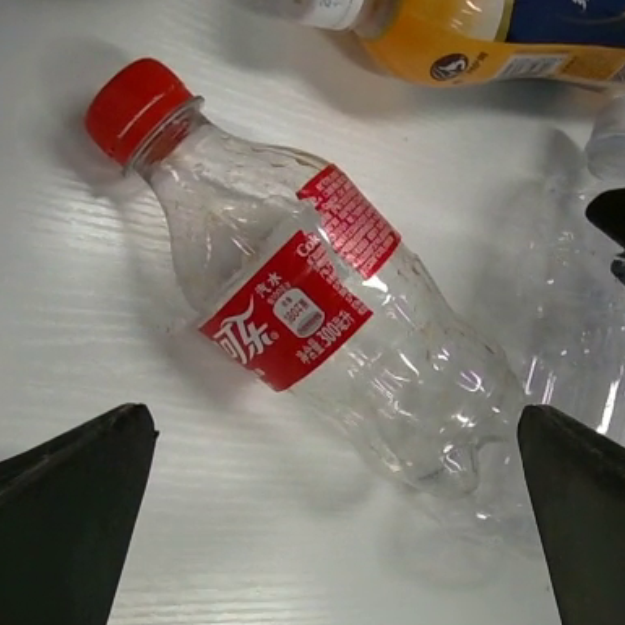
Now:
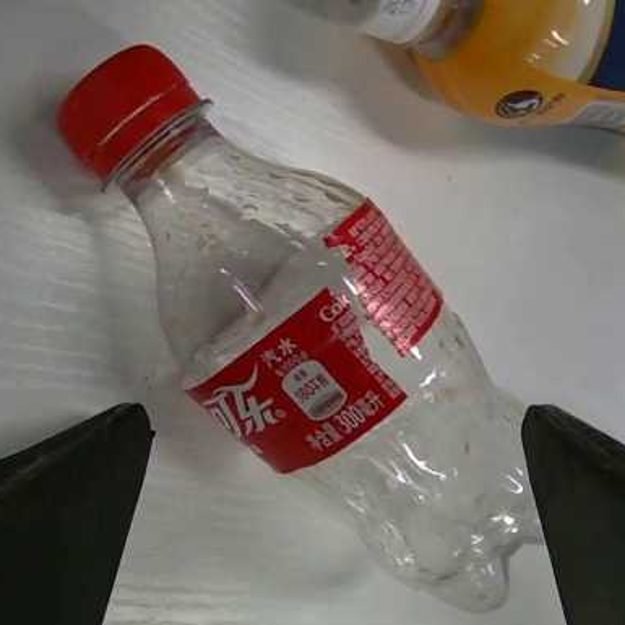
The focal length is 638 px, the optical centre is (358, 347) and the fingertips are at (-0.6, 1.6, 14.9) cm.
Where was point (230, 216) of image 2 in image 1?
[223, 185]
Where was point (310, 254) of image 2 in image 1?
[287, 206]
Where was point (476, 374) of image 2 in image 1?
[432, 296]
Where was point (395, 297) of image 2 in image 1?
[357, 236]
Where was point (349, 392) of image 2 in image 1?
[326, 311]
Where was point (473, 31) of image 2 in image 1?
[399, 11]
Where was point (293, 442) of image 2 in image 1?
[286, 359]
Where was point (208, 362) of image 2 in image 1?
[215, 301]
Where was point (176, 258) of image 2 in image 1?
[184, 224]
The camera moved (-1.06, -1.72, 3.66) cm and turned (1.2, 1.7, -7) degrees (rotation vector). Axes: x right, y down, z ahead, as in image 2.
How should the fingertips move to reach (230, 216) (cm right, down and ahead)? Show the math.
In image 1: (223, 185)
Lens distortion: small
With the camera's turn undone = (223, 185) rotated by (-1.2, -1.7, 7) degrees = (224, 182)
Shift in y = 182 - 216 = -34 px
Pixels from centre = 182 - 347 = -165 px
Depth = (focal length * move down - pixels from centre * move ahead) / shift = (638 * (-1.72) - (-165) * 3.66) / (-34) = (-1097.36 - (-603.9)) / (-34) = -493.46 / (-34) = 14.5 cm
Right of the camera = (x - centre x) * depth / focal length = (230 - 358) * 14.5 / 638 = -2.9 cm
Down from the camera = (y - centre y) * depth / focal length = (216 - 347) * 14.5 / 638 = -3.0 cm
From the fingertips = (right, down, depth) - fingertips = (-2.9, -3.0, 14.5) - (-0.6, 1.6, 14.9) = (-2.3, -4.6, -0.4) cm
Between the fingers? no
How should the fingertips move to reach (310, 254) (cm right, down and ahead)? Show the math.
In image 1: (287, 206)
Lens distortion: small
With the camera's turn undone = (287, 206) rotated by (-1.2, -1.7, 7) degrees = (285, 211)
Shift in y = 211 - 254 = -43 px
Pixels from centre = 211 - 347 = -136 px
Depth = (focal length * move down - pixels from centre * move ahead) / shift = (638 * (-1.72) - (-136) * 3.66) / (-43) = (-1097.36 - (-497.76)) / (-43) = -599.6 / (-43) = 13.9 cm
Right of the camera = (x - centre x) * depth / focal length = (310 - 358) * 13.9 / 638 = -1.0 cm
Down from the camera = (y - centre y) * depth / focal length = (254 - 347) * 13.9 / 638 = -2.0 cm
From the fingertips = (right, down, depth) - fingertips = (-1.0, -2.0, 13.9) - (-0.6, 1.6, 14.9) = (-0.4, -3.6, -1.0) cm
Between the fingers? no
